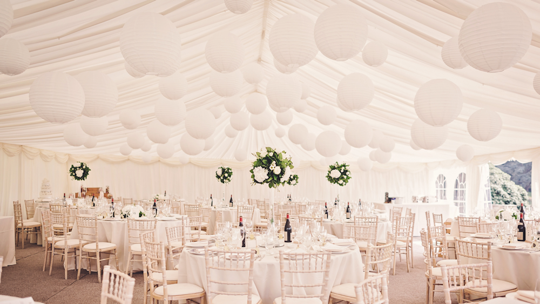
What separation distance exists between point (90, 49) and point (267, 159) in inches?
110

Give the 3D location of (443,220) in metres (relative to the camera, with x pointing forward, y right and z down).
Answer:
(11.64, 5.61, 2.20)

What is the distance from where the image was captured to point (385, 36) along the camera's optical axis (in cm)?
507

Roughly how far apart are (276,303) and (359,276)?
1.15 m

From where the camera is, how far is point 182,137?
7.49 metres

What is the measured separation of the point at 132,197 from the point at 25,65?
38.3 feet

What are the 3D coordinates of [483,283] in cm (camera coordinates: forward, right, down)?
(349, 207, 127)

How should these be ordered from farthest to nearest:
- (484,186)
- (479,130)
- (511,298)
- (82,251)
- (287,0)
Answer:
(484,186) → (82,251) → (287,0) → (479,130) → (511,298)

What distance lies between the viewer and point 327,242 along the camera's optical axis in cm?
462

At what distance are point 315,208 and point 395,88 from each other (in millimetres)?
3925

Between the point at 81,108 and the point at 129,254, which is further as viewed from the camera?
the point at 129,254

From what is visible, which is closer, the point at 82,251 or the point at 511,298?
the point at 511,298

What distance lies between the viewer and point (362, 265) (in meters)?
4.14

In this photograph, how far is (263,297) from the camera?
3594 mm

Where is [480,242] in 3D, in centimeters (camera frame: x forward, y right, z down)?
(409, 239, 103)

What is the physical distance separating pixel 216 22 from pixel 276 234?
352 centimetres

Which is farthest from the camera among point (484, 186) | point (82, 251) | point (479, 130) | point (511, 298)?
point (484, 186)

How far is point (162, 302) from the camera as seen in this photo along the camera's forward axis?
16.0 ft

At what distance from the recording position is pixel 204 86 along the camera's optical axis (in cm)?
828

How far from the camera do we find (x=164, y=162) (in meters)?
14.6

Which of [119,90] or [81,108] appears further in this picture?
[119,90]

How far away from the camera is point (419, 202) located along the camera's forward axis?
1200 centimetres

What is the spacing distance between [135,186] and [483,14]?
1411 centimetres
